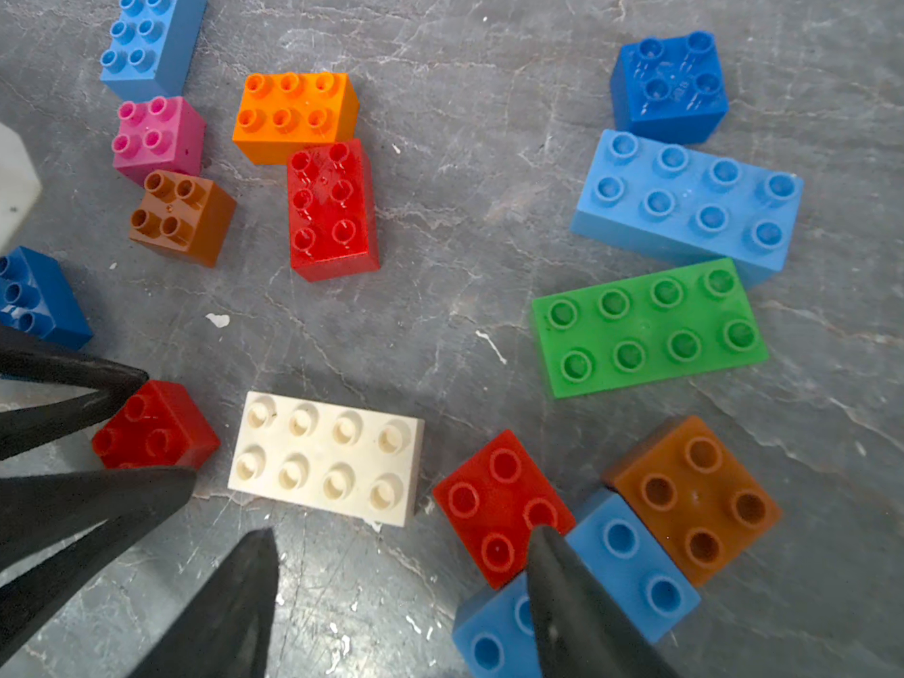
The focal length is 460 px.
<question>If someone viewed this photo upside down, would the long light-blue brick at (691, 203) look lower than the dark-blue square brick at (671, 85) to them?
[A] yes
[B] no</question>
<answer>B</answer>
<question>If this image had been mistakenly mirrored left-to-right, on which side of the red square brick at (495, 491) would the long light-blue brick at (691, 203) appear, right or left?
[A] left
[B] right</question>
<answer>A</answer>
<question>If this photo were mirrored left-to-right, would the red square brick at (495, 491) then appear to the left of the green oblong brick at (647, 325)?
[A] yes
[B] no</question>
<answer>B</answer>
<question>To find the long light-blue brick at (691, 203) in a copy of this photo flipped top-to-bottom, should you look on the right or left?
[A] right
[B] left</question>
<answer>A</answer>
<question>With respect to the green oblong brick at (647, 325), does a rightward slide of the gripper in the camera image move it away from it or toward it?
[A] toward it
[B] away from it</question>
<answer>A</answer>
